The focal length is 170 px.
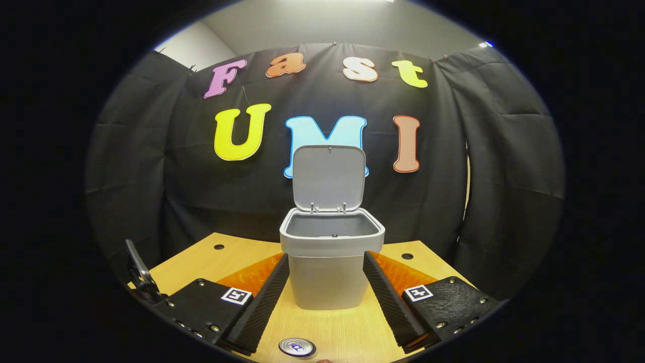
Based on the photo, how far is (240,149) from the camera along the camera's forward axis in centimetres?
61.5

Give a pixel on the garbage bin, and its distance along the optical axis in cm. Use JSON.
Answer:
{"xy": [329, 267], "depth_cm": 27.0}

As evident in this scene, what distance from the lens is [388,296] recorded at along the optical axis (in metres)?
0.074

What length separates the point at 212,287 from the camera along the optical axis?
0.061 m

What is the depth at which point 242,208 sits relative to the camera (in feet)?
2.205

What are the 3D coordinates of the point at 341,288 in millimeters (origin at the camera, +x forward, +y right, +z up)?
(288, 38, -256)

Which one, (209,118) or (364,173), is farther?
(209,118)

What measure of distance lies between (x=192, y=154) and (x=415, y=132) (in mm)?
1112

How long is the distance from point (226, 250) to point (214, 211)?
0.241 meters

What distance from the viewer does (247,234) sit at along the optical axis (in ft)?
2.334

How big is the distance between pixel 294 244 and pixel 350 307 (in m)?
0.291

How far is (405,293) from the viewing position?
65 mm

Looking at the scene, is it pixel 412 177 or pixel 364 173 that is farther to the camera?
pixel 412 177

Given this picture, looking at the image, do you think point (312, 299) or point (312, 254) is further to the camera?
point (312, 299)

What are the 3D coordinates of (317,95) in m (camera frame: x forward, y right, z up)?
(0.594, -0.029, 0.442)

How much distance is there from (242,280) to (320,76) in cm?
82.0

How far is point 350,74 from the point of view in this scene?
1.900ft

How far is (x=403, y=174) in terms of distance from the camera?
657 millimetres
